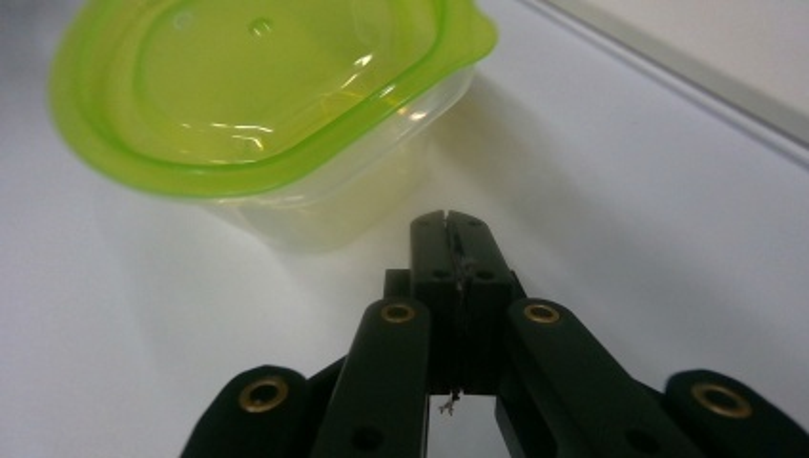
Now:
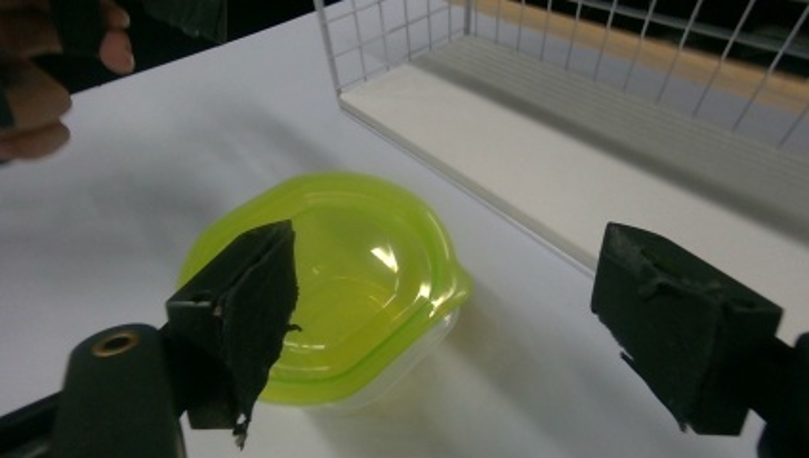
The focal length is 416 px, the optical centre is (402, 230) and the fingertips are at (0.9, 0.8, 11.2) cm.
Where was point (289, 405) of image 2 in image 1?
[191, 199]
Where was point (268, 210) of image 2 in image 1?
out of view
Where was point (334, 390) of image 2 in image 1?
[267, 177]
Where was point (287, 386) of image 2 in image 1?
[186, 173]
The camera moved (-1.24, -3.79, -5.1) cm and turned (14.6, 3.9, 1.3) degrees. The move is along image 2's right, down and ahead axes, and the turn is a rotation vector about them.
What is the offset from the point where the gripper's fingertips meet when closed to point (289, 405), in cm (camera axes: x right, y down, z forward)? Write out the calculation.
Match in image 1: (191, 199)
Lens distortion: small
With the camera's turn undone = (191, 199) rotated by (-14.6, -3.9, -1.3) degrees = (151, 312)
Shift in x = 151 − 289 = -138 px
Pixels from centre = 151 − 402 = -251 px
Depth = (focal length × move right − pixels from centre × move ahead) / shift = (416 × (-1.24) − (-251) × (-5.1)) / (-138) = (-515.84 − 1280.1) / (-138) = -1795.94 / (-138) = 13.0 cm
Right of the camera = (x − centre x) × depth / focal length = (289 − 402) × 13.0 / 416 = -3.5 cm
Down from the camera = (y − centre y) × depth / focal length = (405 − 230) × 13.0 / 416 = 5.5 cm
Offset = (right, down, depth) − fingertips = (-3.5, 5.5, 13.0) − (0.9, 0.8, 11.2) = (-4.4, 4.7, 1.8) cm
Between the fingers? no
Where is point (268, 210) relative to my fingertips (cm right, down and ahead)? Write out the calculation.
Match in image 1: out of view, so can't triangulate
Estimated depth ≈ 18.3 cm
Right of the camera = (x − centre x) × depth / focal length = (268 − 402) × 18.3 / 416 = -5.9 cm
Down from the camera = (y − centre y) × depth / focal length = (210 − 230) × 18.3 / 416 = -0.9 cm
Offset = (right, down, depth) − fingertips = (-5.9, -0.9, 18.3) − (0.9, 0.8, 11.2) = (-6.8, -1.7, 7.1) cm
Between the fingers? no
